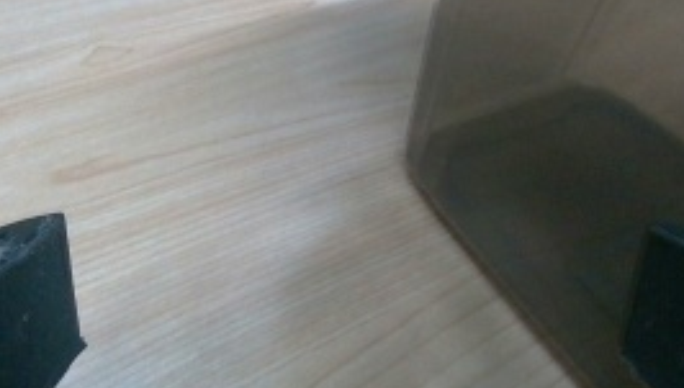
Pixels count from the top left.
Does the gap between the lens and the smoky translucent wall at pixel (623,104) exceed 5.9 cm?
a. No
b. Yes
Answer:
b.
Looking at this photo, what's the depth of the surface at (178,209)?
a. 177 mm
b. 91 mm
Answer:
a.
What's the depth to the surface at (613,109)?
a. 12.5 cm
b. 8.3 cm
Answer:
a.
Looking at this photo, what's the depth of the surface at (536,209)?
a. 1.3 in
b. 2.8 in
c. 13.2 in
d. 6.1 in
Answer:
d.
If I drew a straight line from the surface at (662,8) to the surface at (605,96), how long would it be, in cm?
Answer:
2.1 cm
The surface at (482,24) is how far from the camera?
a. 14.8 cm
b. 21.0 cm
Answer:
a.
